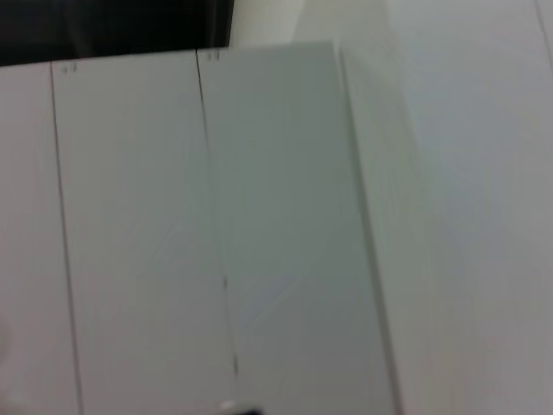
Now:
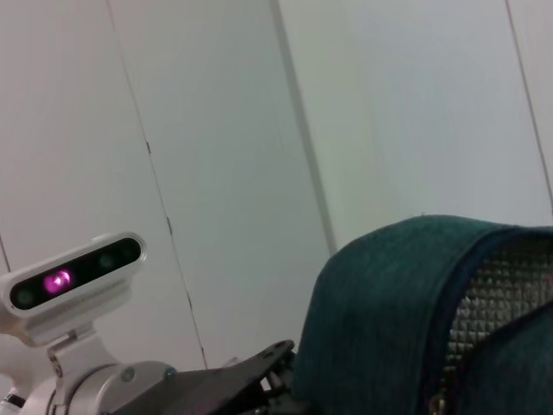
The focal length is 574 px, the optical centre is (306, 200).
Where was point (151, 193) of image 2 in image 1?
[221, 336]
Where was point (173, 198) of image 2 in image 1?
[241, 343]
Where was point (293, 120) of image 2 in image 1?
[365, 277]
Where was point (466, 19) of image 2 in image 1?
[546, 214]
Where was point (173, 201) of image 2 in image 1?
[240, 346]
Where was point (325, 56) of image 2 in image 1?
[402, 222]
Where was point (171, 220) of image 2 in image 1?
[236, 365]
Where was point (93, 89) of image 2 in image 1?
[184, 233]
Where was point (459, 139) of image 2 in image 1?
[537, 326]
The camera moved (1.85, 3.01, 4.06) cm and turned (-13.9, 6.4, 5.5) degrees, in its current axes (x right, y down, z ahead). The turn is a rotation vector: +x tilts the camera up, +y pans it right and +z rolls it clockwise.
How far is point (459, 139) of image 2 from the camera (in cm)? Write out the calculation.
Same point in image 1: (537, 326)
Lens distortion: small
Corrected for the turn = (537, 326) rotated by (13.9, -6.4, -5.5) degrees = (466, 164)
Disparity in y = 164 - 139 = 25 px
Pixels from centre = 164 - 200 = -36 px
Depth = (focal length * move down - pixels from centre * move ahead) / disparity = (574 * 3.01 - (-36) * 4.06) / 25 = (1727.74 - (-146.16)) / 25 = 1873.9 / 25 = 75.0 cm
